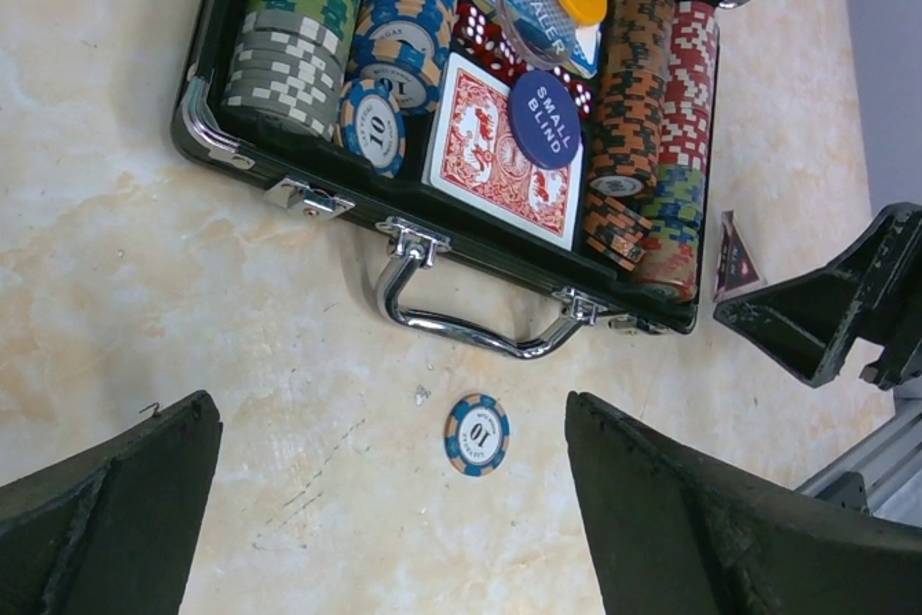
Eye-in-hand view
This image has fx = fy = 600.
The approach depth from the fingertips to the chip near (476,423) is about 0.072 meters.
To grasp the chip near (476,423), the jaws have to slide right.
